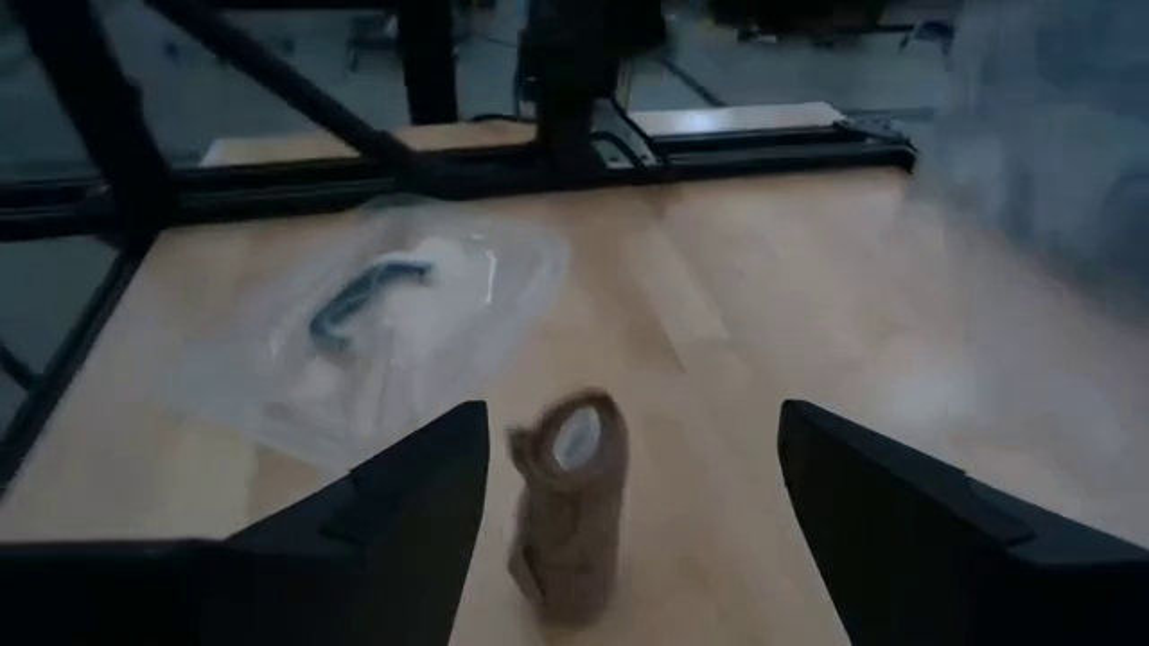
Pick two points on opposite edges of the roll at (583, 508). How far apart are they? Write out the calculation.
True span ≈ 3.8 cm
Endpoints: (519, 508), (622, 508)
Apparent span = 622 - 519 = 103 px
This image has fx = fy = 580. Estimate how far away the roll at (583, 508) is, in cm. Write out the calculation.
Distance from the camera = focal length · true span / apparent span = 580 · 3.8 / 103 = 21.4 cm
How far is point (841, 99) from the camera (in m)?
2.965
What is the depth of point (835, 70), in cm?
332.6
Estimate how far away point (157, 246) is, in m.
0.465
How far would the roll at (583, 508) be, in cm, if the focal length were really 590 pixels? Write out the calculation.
Distance from the camera = focal length · true span / apparent span = 590 · 3.8 / 103 = 21.8 cm
